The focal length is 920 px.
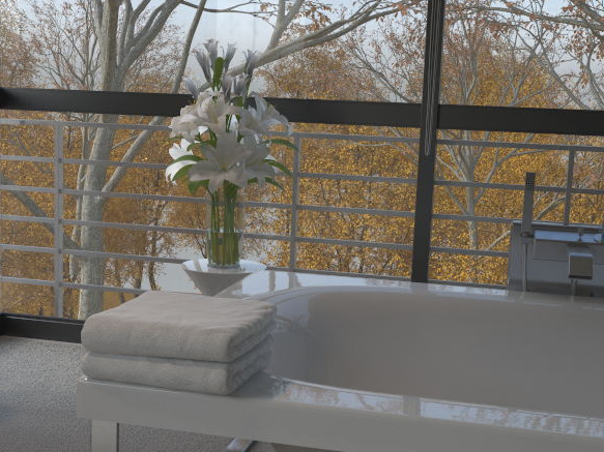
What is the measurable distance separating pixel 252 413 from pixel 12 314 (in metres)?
2.55

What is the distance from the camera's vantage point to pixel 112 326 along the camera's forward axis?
70.0 inches

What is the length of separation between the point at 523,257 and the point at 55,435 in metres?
1.58

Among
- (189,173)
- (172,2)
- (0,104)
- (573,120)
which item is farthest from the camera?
(172,2)

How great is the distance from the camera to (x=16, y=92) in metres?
3.87

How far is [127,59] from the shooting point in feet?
55.8

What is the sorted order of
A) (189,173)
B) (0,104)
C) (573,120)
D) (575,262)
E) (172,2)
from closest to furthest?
(575,262)
(189,173)
(573,120)
(0,104)
(172,2)

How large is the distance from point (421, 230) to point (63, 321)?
1595mm

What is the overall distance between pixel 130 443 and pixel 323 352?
2.23 ft

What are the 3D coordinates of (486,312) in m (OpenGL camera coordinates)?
(0.55, -0.26, -2.76)

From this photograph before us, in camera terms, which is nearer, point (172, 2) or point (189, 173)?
point (189, 173)

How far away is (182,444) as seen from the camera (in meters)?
2.84

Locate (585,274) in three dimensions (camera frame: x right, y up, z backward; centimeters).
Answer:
(82, -14, -265)

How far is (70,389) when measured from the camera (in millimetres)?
3326

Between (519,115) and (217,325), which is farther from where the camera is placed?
(519,115)

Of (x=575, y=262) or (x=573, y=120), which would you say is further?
(x=573, y=120)

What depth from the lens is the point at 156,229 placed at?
26.4 ft

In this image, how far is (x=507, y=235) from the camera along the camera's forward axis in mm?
34742

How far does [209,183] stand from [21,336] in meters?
1.48

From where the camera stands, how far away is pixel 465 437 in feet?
5.44

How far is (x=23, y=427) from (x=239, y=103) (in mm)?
1294

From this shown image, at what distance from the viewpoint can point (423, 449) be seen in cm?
168

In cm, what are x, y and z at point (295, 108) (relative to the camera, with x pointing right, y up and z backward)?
(-2, 46, -361)
